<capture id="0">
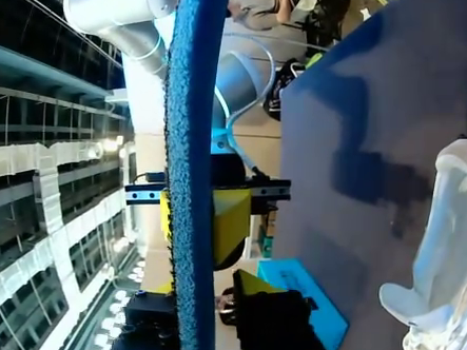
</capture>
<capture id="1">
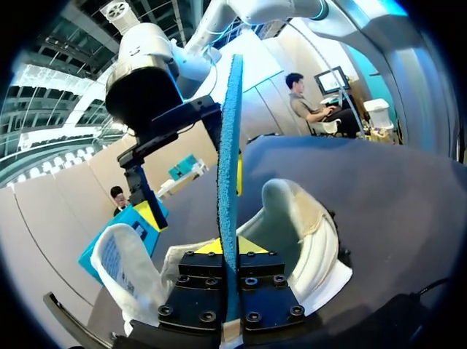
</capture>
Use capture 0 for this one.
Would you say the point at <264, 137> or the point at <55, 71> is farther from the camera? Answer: The point at <55, 71>
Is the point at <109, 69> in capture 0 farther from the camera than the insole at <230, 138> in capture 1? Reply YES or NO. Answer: YES
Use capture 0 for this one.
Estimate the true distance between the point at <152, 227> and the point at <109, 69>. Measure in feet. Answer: 18 feet
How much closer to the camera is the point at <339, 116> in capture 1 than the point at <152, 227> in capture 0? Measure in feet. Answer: 4 feet
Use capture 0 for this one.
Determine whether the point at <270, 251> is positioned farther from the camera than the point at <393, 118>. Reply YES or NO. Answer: YES
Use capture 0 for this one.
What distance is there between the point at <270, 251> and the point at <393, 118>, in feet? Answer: 7 feet
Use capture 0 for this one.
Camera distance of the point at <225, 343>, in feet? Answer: 6 feet
